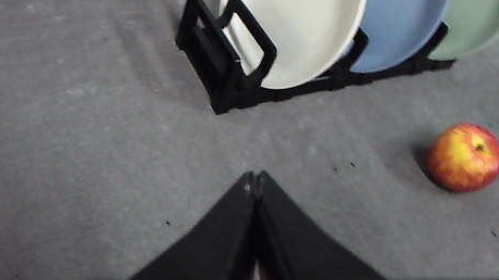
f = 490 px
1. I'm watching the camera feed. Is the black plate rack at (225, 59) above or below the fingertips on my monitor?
The black plate rack at (225, 59) appears above the fingertips in the picture.
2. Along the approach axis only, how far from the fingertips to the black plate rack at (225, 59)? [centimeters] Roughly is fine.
About 40 centimeters along the axis.
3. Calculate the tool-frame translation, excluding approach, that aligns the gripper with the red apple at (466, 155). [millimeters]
In the gripper's own frame, pointing the fingers straight at the red apple at (466, 155) calls for a shift of 222 millimeters to the right and 176 millimeters down.
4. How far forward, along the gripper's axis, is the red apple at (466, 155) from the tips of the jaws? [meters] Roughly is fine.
About 0.35 meters along the axis.
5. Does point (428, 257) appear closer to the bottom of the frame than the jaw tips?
Yes.
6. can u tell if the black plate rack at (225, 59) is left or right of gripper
It's left for the black plate rack at (225, 59).
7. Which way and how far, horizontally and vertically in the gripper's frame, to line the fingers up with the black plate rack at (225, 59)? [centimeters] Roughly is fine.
Go 3 centimeters to the left and 8 centimeters down.
